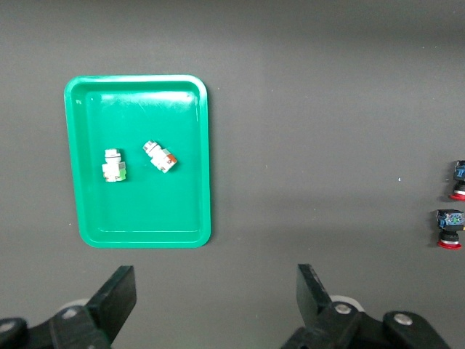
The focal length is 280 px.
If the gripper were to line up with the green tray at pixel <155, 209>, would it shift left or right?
Left.
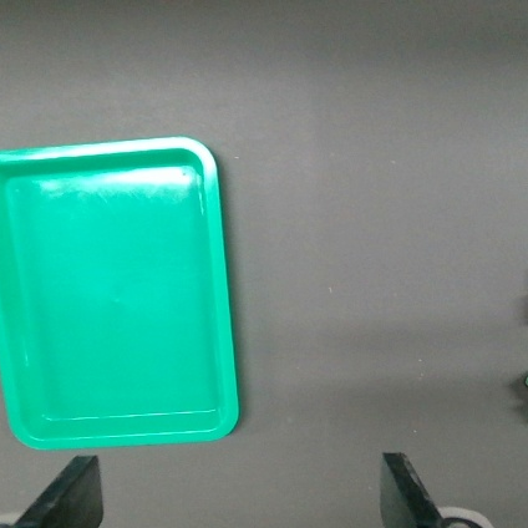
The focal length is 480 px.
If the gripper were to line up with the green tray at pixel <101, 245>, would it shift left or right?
Left.
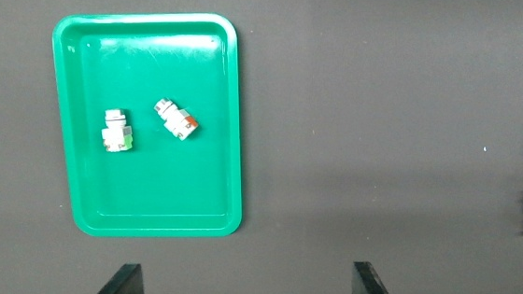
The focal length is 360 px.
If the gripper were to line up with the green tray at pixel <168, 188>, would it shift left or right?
Left.
